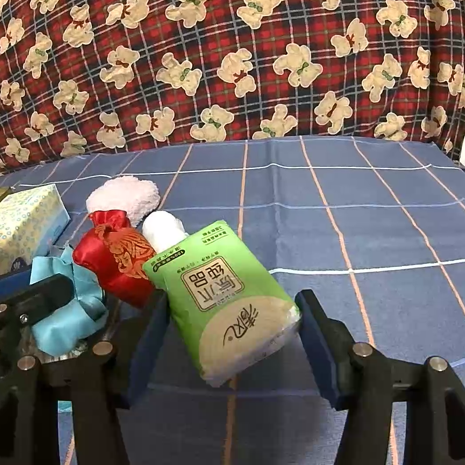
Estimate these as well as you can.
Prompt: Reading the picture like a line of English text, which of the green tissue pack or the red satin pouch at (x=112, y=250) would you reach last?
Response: the green tissue pack

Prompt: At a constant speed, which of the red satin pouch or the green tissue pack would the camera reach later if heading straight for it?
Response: the red satin pouch

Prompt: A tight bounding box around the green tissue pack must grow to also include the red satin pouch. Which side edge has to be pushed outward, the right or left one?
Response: left

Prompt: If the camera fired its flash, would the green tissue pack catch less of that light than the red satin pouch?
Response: no

